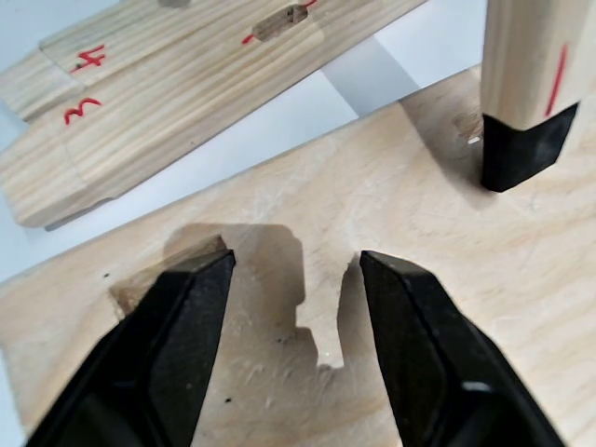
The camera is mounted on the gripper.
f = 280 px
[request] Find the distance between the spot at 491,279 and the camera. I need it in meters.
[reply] 0.110 m from the camera.
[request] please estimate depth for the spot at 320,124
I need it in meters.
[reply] Roughly 0.137 m from the viewpoint.
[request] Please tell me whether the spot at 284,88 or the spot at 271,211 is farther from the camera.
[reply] The spot at 284,88 sits farther back.
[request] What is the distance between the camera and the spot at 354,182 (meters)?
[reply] About 0.121 m from the camera.
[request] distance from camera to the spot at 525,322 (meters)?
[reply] Close to 0.107 m.
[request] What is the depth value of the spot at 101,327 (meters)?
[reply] The camera is 0.097 m from the spot at 101,327.
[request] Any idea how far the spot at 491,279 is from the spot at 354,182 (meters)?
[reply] Straight line: 0.066 m.
